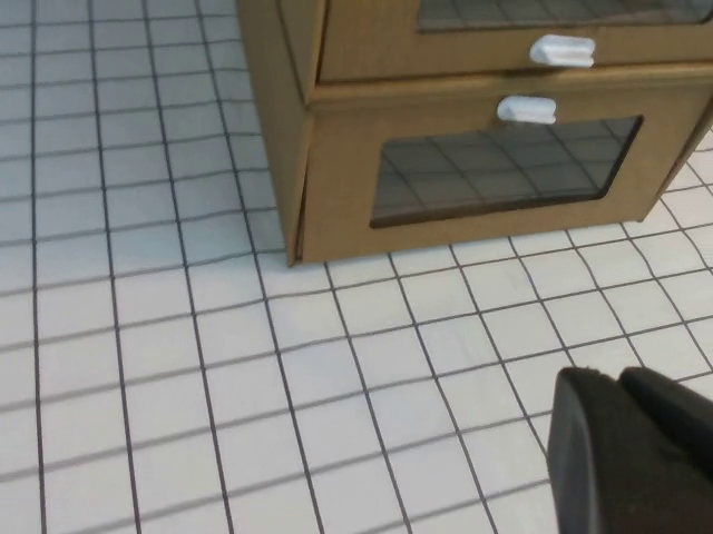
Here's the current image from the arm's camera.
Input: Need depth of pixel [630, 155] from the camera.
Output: Approx. 467 mm.
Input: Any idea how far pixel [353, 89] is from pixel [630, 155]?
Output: Approx. 220 mm.
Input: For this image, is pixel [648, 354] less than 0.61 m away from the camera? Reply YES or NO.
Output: YES.
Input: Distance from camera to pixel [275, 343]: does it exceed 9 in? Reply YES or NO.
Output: YES.
